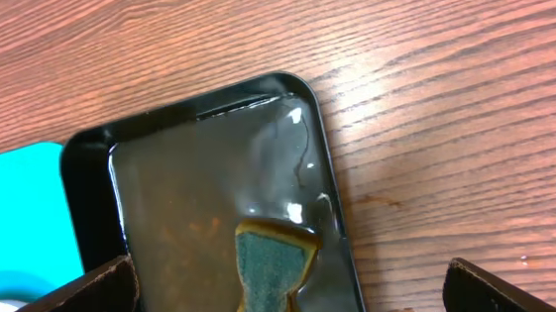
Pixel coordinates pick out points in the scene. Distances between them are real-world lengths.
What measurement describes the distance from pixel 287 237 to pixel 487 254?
5.04 inches

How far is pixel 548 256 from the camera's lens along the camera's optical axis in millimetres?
190

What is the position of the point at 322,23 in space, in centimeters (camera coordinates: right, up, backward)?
(3.1, 9.0, -21.8)

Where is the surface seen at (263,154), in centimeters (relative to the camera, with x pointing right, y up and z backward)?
(-1.0, 0.1, -23.0)

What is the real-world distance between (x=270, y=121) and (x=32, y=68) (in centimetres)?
21.9

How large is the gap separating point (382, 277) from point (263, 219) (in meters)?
0.092

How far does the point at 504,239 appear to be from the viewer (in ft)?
0.644

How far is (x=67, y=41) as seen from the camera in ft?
0.888

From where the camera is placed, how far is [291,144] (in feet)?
0.738

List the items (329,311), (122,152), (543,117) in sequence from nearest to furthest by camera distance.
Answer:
(543,117) → (329,311) → (122,152)

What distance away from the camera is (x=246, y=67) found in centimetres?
23.3

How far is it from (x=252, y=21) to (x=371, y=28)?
3.28 inches

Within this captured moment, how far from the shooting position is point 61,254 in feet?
0.915

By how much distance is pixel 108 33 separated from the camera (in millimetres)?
260

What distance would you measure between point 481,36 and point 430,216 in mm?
118

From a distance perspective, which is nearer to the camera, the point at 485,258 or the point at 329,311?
the point at 485,258

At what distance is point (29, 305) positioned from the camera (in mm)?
66

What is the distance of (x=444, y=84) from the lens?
0.658 feet

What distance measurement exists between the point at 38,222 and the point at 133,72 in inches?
6.23

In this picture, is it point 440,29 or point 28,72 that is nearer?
point 440,29

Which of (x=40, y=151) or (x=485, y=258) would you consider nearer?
(x=485, y=258)

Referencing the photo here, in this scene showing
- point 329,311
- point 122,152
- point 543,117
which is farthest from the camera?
point 122,152

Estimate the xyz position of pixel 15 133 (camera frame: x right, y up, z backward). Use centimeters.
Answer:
(-23.2, 2.0, -29.0)
